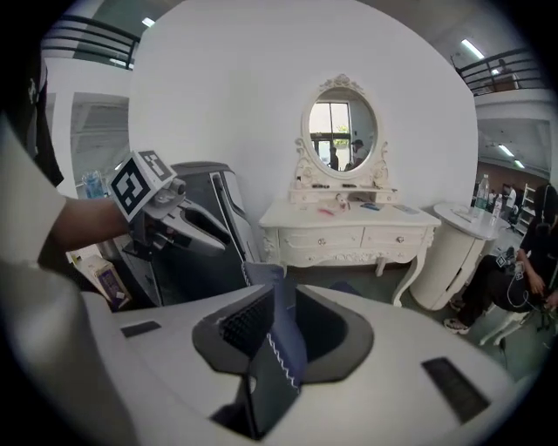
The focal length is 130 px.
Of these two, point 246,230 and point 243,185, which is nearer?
point 246,230

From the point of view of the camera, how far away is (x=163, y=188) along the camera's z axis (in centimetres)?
15.3

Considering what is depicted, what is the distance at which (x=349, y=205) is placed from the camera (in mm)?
725

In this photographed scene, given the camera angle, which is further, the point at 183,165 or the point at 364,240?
the point at 364,240

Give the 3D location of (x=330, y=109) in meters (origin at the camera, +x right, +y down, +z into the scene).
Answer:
(0.315, -0.744, 0.676)

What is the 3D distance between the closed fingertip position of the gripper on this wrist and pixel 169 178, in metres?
0.21

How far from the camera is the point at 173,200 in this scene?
160mm

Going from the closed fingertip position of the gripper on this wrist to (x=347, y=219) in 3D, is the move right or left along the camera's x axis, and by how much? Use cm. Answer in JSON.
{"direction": "right", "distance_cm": 30.4}

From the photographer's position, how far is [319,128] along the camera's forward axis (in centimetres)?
73.9

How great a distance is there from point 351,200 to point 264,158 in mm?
648

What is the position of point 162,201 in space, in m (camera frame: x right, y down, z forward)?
(-0.161, -0.029, 0.141)

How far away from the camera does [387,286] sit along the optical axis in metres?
0.96

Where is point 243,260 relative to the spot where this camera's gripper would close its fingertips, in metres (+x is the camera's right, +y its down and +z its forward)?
(-0.208, 0.157, 0.604)

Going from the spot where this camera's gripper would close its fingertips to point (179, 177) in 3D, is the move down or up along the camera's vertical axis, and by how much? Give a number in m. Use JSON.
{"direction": "up", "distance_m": 0.194}

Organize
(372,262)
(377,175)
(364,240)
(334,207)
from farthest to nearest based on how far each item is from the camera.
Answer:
(372,262) > (377,175) > (334,207) > (364,240)

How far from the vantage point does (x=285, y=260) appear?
0.67m

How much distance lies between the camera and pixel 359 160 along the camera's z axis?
78.5cm

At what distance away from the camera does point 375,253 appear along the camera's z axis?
59.2 centimetres

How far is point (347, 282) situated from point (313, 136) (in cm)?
124.3

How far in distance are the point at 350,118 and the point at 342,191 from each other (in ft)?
1.67

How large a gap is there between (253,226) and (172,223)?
0.91 metres

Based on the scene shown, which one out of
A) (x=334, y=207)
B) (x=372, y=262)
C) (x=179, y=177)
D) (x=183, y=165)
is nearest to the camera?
(x=179, y=177)

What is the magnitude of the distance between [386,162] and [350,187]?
0.34 metres

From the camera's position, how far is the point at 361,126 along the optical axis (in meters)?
0.69

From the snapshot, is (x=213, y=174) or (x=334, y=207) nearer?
(x=213, y=174)

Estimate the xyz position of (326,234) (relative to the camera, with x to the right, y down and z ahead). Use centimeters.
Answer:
(20.1, 5.4, 57.3)

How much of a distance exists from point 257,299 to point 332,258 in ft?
2.02
